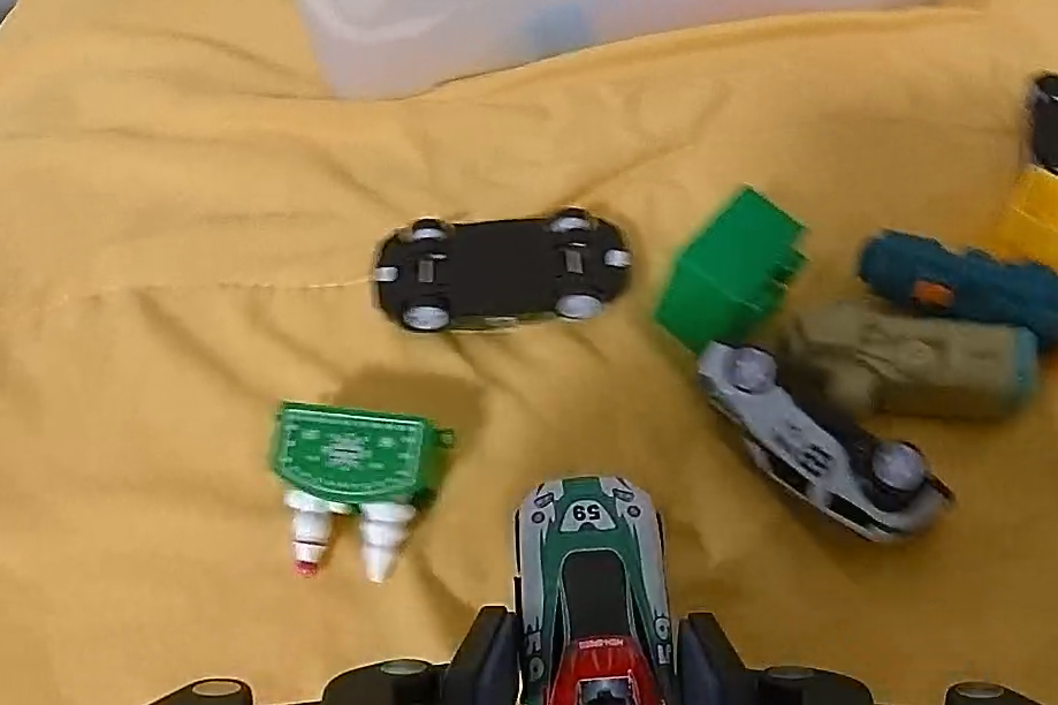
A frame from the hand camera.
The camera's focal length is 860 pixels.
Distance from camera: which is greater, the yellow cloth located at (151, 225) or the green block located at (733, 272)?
The farther one is the yellow cloth.
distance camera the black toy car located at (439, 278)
It's roughly 21 centimetres from the lens.
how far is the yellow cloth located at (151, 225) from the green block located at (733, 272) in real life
Somewhere around 18 centimetres.
